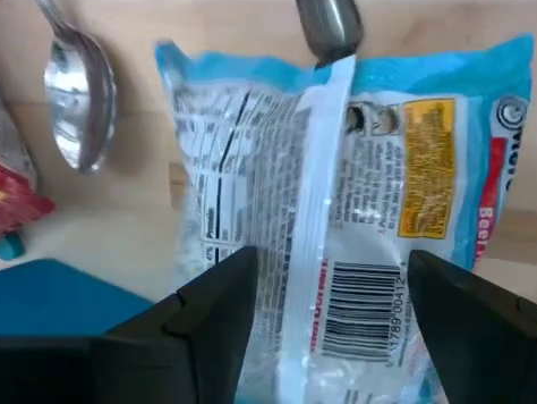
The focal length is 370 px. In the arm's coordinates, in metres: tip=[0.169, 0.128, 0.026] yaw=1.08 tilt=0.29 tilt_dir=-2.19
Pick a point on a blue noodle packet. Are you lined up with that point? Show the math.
Blue noodle packet: at (357, 211)
Spot straight below the gripper: (336, 264)
Gap right in the picture ≈ 0.005 m
Gap up in the picture ≈ 0.016 m
Picture right, in the arm's axes = (cos(yaw), sin(yaw)) = (cos(1.08), sin(1.08)) = (0.471, 0.882)
Picture up, in the arm's axes = (-sin(yaw), cos(yaw)) = (-0.882, 0.471)
Move = gap right × picture right + gap up × picture up = 0.005 × (0.471, 0.882) + 0.016 × (-0.882, 0.471) = (-0.012, 0.012) m
Goal = tip + move = (0.169, 0.128) + (-0.012, 0.012) = (0.157, 0.140) m
Distance to move = √((-0.012)² + 0.012²) = 0.017 m
Lined up (within 0.02 m)? 0.017 < 0.02, so yes
